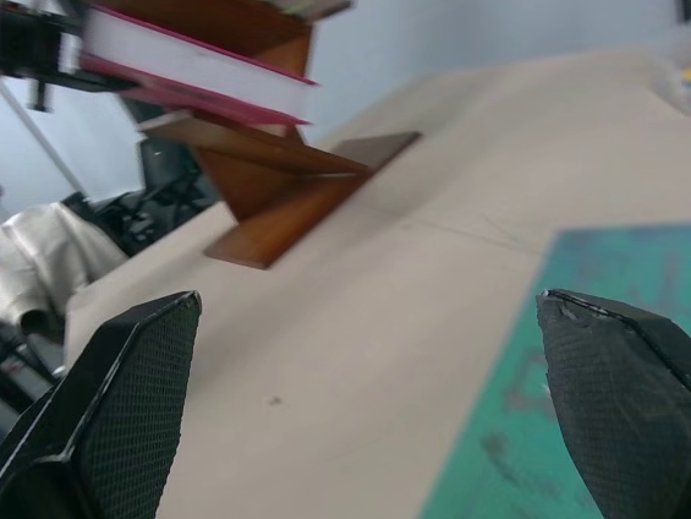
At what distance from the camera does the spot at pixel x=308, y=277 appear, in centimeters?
Roughly 46.4 centimeters
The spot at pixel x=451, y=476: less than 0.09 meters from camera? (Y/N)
N
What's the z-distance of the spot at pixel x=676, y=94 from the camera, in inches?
Roughly 15.9 inches
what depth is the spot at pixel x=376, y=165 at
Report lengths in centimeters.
Roughly 60.2 centimeters
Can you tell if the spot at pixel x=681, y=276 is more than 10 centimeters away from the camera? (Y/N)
Y
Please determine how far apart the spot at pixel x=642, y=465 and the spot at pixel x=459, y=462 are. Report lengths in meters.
Roughly 0.152 meters
